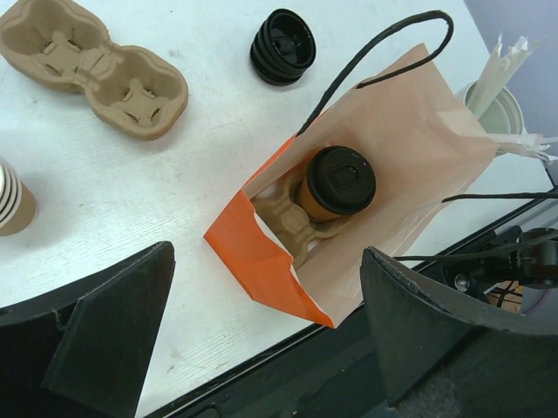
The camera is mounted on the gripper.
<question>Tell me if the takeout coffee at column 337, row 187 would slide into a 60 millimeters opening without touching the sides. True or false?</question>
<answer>false</answer>
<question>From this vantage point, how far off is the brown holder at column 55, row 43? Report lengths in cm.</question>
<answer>Estimated at 43.0 centimeters.</answer>
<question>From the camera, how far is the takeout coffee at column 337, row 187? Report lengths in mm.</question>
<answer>Around 395 millimeters.</answer>
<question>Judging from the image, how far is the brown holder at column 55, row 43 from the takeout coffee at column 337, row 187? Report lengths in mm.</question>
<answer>~400 millimeters</answer>
